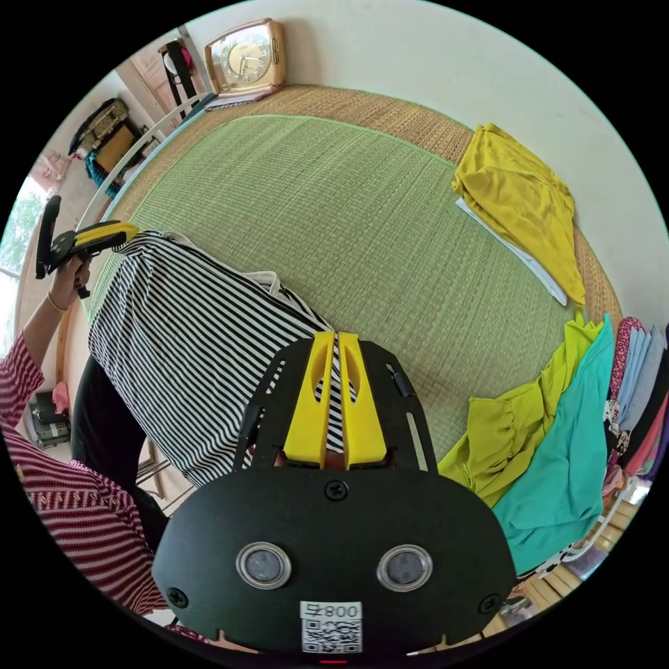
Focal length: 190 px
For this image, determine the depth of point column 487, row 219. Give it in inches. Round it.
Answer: 8 in
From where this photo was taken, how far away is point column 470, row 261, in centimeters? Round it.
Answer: 22 cm
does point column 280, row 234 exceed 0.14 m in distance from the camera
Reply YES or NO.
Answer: YES
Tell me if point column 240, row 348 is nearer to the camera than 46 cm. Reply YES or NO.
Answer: YES
